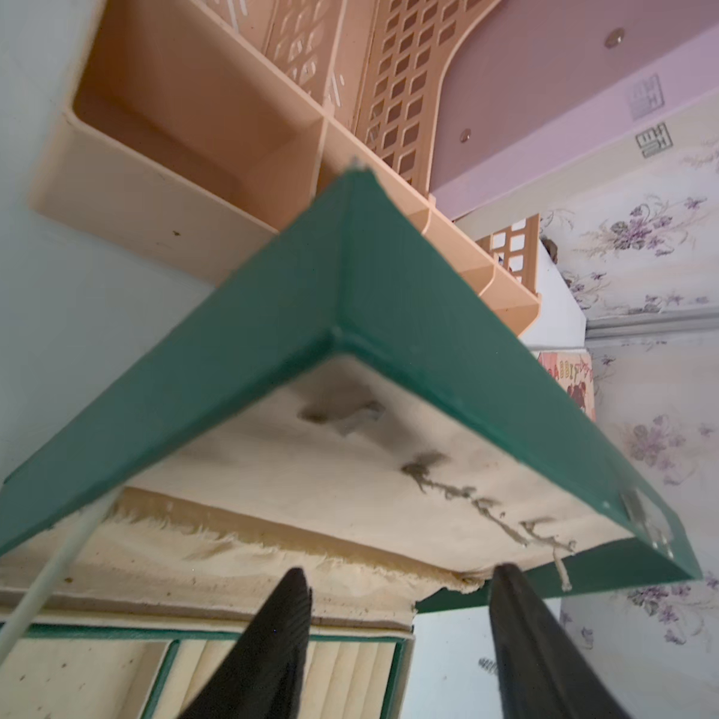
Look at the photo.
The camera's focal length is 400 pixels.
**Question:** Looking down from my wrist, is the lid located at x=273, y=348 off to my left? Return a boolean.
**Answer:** true

